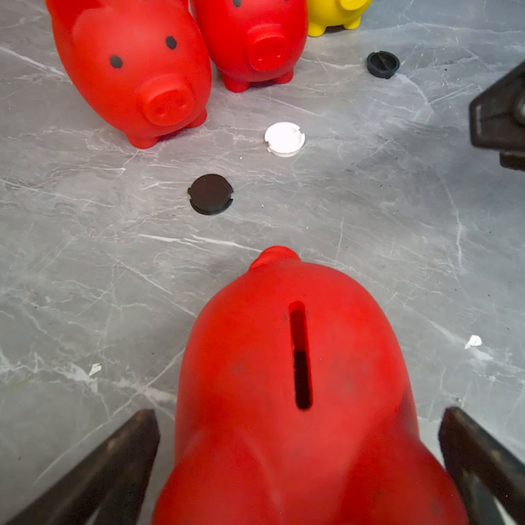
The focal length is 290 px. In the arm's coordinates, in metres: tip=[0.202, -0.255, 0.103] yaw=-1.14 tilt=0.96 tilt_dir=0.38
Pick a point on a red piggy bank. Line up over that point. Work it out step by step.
Red piggy bank: at (133, 53)
Going straight down, the gripper lands at: (301, 424)
Offset right in the image ≈ -0.107 m
Offset up in the image ≈ 0.198 m
Image right, in the arm's axes = (cos(yaw), sin(yaw)) = (cos(-1.14), sin(-1.14)) = (0.418, -0.909)
Image up, in the arm's axes = (-sin(yaw), cos(yaw)) = (0.909, 0.418)
Move = offset right × image right + offset up × image up = -0.107 × (0.418, -0.909) + 0.198 × (0.909, 0.418) = (0.135, 0.180) m
New position = tip + move = (0.202, -0.255) + (0.135, 0.180) = (0.337, -0.075) m
Distance to move = √(0.135² + 0.180²) = 0.225 m
Lined up to begin with (within 0.02 m)? 0.225 ≥ 0.02, so no
